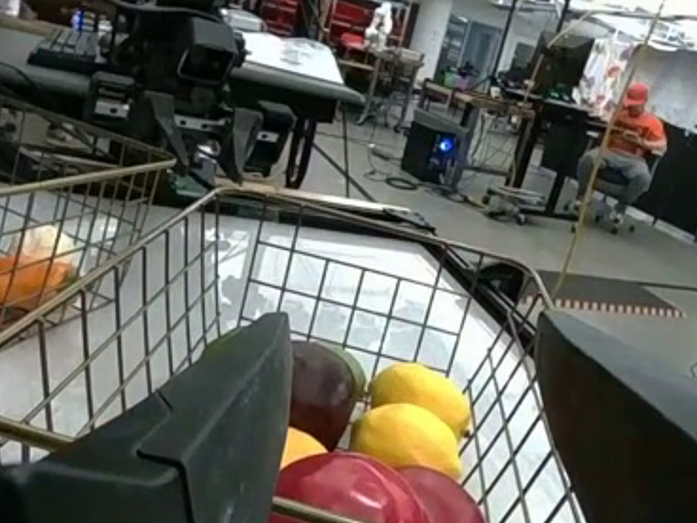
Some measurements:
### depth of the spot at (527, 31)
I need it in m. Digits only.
4.81

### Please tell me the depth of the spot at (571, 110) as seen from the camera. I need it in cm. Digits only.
349

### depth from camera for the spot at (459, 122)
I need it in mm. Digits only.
3821

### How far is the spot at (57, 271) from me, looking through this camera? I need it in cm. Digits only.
44

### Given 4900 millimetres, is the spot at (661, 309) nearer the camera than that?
yes

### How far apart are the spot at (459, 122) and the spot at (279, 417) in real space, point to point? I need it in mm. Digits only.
3896

